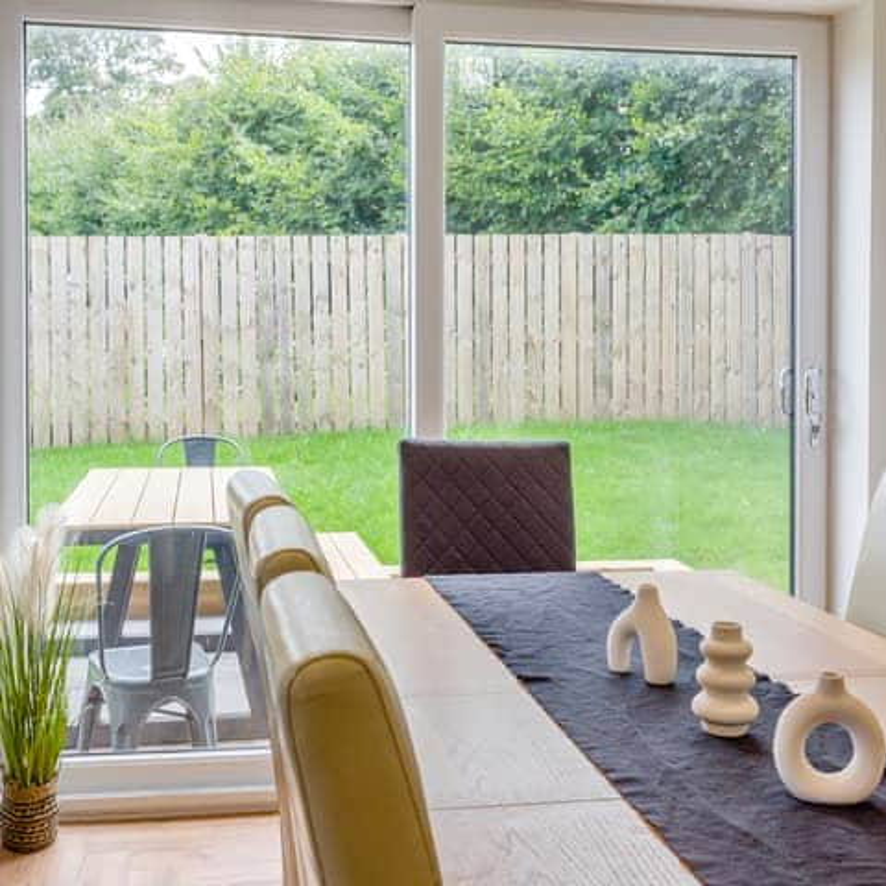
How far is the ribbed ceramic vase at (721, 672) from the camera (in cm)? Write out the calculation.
Edge pixels: (725, 620), (724, 737)
True span ≈ 13.3 cm
Apparent span = √((725 − 724)² + (737 − 620)²) = 117 px
Focal length ≈ 1440 px
Distance = focal length × true span / apparent span = 1440 × 13.3 / 117 = 163.7 cm
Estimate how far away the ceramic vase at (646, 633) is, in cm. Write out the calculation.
Edge pixels: (648, 581), (648, 683)
True span ≈ 13.3 cm
Apparent span = 683 − 581 = 102 px
Distance = focal length × true span / apparent span = 1440 × 13.3 / 102 = 187.8 cm
